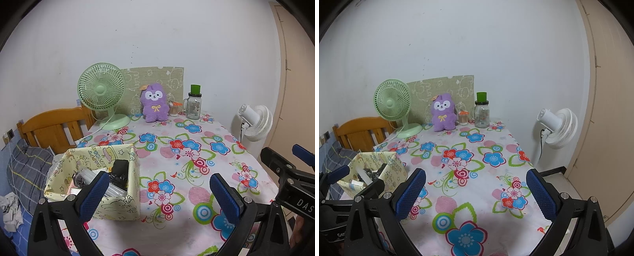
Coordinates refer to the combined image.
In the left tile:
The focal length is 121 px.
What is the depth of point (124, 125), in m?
0.597
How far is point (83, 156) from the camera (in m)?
0.275
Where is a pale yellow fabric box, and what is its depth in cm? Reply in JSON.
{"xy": [102, 157], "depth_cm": 28.6}
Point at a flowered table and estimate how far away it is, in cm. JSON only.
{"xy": [197, 157], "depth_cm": 37.9}
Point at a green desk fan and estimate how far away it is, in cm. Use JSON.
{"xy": [102, 92], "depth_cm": 42.8}
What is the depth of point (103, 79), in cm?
41.1
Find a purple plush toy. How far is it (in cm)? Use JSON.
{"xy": [155, 105], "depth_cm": 59.5}
